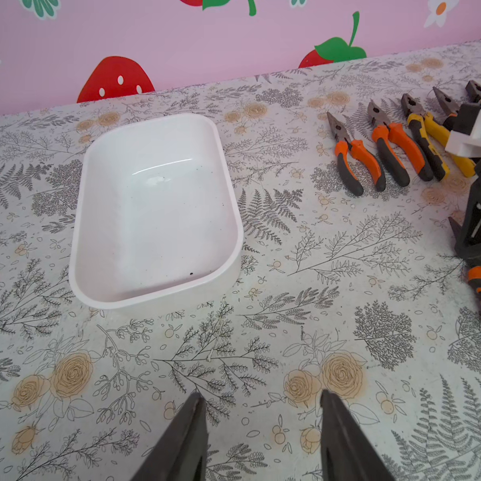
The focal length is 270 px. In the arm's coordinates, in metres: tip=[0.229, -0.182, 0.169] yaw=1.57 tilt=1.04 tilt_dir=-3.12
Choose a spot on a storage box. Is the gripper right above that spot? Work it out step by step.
Storage box: pixel (153, 300)
Going straight down, the gripper lands at: (277, 421)
Error right in the image ≈ -0.101 m
Error up in the image ≈ 0.080 m
Image right, in the arm's axes = (cos(yaw), sin(yaw)) = (cos(1.57), sin(1.57)) = (0.001, 1.000)
Image up, in the arm's axes = (-sin(yaw), cos(yaw)) = (-1.000, 0.001)
Move = error right * image right + error up * image up = -0.101 * (0.001, 1.000) + 0.080 * (-1.000, 0.001) = (-0.080, -0.101) m
Goal = tip + move = (0.229, -0.182) + (-0.080, -0.101) = (0.149, -0.283) m
Distance to move = sqrt((-0.080)^2 + (-0.101)^2) = 0.129 m
Lined up (within 0.02 m)? 0.129 >= 0.02, so no
